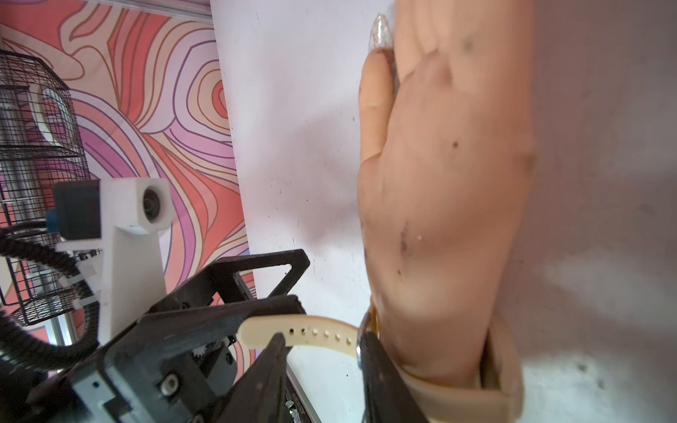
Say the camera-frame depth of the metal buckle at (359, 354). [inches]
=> ~3.8 in
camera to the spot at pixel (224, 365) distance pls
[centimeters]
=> ~15.6 cm
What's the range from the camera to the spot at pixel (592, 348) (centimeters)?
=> ~7.8 cm
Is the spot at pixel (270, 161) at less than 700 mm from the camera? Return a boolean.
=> True
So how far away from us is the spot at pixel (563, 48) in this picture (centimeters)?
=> ~6.8 cm
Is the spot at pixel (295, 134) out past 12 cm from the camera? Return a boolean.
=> True
